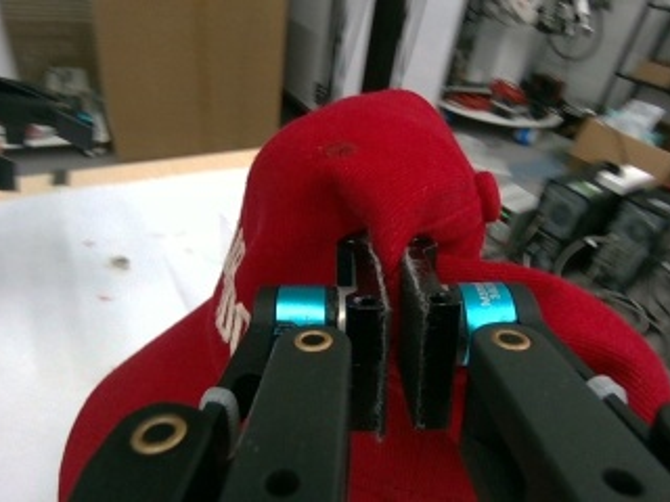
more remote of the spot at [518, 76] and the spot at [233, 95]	The spot at [518, 76].
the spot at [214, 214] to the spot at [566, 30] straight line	2.83 metres.
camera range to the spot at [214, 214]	0.59 metres.
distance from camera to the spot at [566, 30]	2.64 metres.
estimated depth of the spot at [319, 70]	2.31 metres.
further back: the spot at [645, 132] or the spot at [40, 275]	The spot at [645, 132].
